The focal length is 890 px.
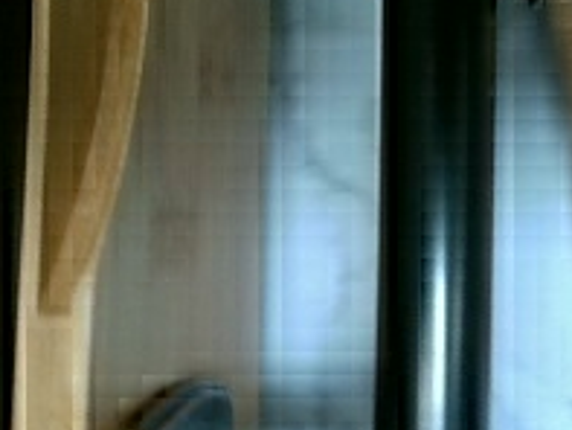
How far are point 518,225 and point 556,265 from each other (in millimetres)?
14

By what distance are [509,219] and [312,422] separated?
0.250 feet

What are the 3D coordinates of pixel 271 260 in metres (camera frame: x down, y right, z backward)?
(0.012, -0.004, -0.246)

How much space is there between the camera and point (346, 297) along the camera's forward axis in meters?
0.243

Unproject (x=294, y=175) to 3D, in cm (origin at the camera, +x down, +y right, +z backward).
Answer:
(-1.1, 0.2, -24.6)

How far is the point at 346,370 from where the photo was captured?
244mm

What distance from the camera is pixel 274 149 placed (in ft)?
0.811

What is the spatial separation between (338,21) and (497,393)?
10.8cm

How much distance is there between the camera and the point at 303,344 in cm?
24.6

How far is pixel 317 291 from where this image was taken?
245 mm

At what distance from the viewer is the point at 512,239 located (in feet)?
0.767

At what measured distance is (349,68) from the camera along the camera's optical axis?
9.51 inches

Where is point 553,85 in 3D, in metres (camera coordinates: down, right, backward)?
(-0.034, 0.071, -0.231)

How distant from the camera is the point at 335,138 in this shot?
0.797 ft

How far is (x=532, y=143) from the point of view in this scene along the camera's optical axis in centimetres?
23.2

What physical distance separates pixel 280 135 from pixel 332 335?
0.056m

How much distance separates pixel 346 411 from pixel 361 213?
5.3 cm

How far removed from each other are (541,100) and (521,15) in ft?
0.077
